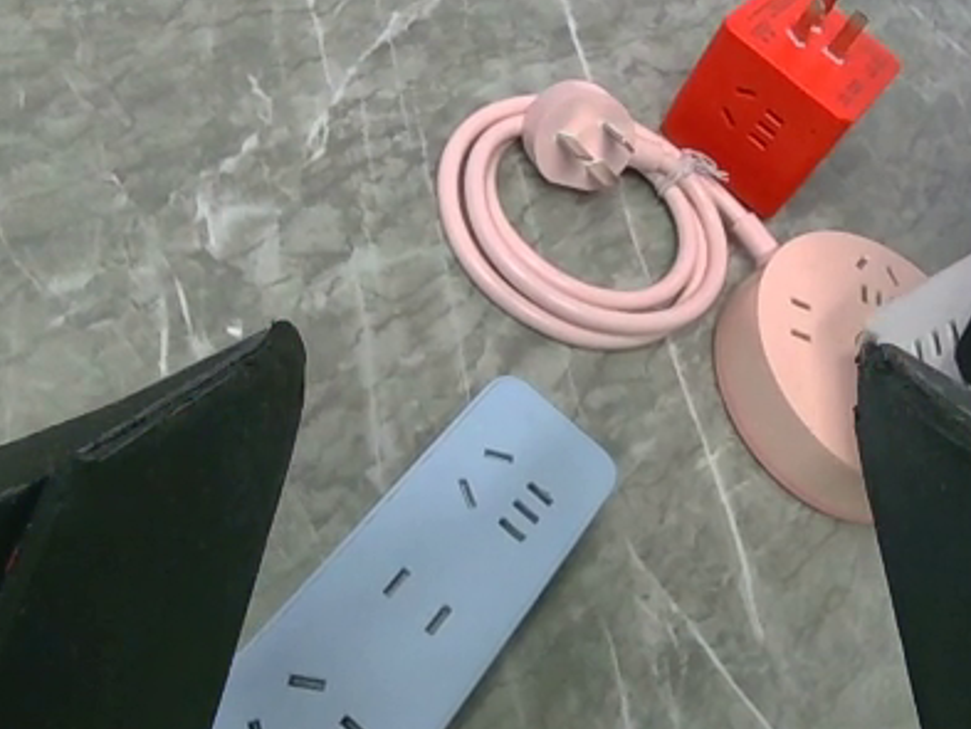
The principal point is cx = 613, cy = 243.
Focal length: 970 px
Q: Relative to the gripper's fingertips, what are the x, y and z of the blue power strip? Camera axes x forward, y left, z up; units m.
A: [0.064, 0.040, -0.069]
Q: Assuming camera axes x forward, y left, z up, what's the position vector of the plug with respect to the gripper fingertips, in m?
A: [0.198, -0.065, 0.070]
